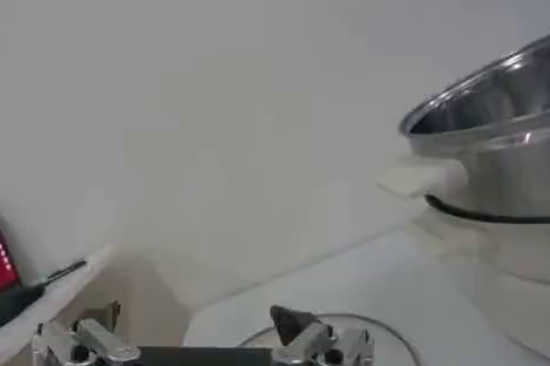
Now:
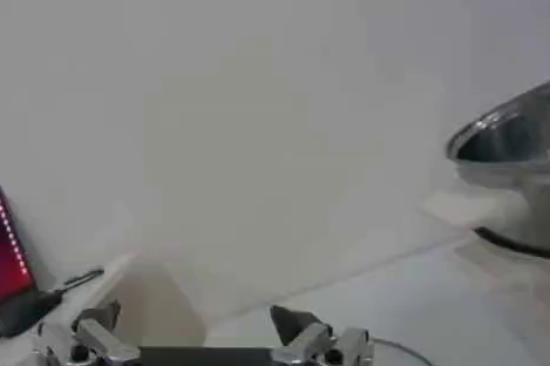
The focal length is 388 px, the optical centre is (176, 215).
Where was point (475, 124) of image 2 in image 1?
[428, 103]
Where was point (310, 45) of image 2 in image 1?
[278, 32]
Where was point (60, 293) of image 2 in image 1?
[42, 286]
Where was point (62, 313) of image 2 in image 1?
[42, 305]
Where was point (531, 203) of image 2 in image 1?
[472, 170]
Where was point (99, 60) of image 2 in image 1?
[73, 53]
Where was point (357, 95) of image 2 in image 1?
[325, 80]
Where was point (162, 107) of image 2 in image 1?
[137, 98]
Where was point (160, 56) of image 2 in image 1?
[133, 48]
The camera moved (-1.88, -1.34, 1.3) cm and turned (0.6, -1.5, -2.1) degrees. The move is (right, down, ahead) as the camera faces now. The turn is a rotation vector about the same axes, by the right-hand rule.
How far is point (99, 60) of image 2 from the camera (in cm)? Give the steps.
In image 1: (73, 53)
Lens distortion: small
Corrected for the turn = (73, 53) rotated by (-0.6, 1.5, 2.1) degrees = (90, 55)
Disparity in x = 90 - 99 = -9 px, too small to triangulate
Depth by eye ~ 71.5 cm
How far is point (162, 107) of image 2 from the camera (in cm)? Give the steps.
In image 1: (137, 98)
Lens distortion: small
Corrected for the turn = (137, 98) rotated by (-0.6, 1.5, 2.1) degrees = (152, 102)
Disparity in x = 152 - 162 = -10 px
Pixels from centre = 152 - 176 = -24 px
Depth = (focal length * move right - pixels from centre * move ahead) / disparity = (388 * (-1.88) - (-24) * 1.3) / (-10) = (-729.44 - (-31.2)) / (-10) = -698.24 / (-10) = 69.8 cm
